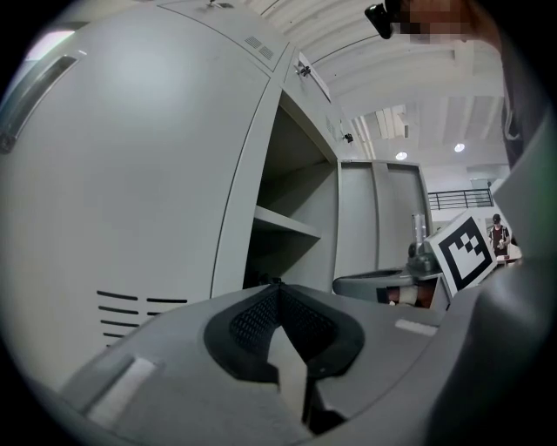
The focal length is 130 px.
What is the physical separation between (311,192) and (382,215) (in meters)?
0.22

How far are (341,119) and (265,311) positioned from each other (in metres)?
0.74

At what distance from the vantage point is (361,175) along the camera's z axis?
31.9cm

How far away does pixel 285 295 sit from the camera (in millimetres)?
95

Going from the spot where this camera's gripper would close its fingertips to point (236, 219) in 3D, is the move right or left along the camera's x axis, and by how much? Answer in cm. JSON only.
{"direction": "left", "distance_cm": 4.6}

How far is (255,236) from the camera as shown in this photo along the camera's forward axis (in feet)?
1.82

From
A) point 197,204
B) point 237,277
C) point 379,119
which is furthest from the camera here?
point 379,119

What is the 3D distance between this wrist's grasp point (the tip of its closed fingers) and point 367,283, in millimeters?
85

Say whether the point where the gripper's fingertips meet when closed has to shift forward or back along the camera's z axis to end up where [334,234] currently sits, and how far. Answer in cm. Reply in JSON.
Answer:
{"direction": "forward", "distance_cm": 21.5}

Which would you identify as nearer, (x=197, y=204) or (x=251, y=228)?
(x=197, y=204)

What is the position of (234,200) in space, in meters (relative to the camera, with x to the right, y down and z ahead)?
(-0.039, -0.019, 0.114)

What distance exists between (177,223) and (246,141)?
0.10m

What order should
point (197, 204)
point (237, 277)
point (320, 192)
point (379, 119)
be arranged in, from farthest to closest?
1. point (379, 119)
2. point (320, 192)
3. point (237, 277)
4. point (197, 204)

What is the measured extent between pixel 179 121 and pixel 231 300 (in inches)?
5.60

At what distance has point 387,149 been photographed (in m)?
3.58

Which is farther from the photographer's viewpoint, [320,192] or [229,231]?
[320,192]

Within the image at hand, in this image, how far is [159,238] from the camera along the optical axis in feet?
0.23

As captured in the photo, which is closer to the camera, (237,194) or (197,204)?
(197,204)

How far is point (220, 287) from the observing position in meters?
0.10

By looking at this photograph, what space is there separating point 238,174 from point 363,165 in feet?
1.20

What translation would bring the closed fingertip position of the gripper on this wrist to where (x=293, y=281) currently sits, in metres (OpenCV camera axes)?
(0.039, 0.130, 0.268)

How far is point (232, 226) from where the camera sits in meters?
0.11

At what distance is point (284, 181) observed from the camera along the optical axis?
1.688 ft

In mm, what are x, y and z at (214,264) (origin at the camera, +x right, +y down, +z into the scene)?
(-52, 35, 98)

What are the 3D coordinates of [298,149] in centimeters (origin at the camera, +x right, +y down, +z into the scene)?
(5.9, -20.4, 34.1)

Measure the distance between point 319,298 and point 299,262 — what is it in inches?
12.24

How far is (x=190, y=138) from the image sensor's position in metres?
0.08
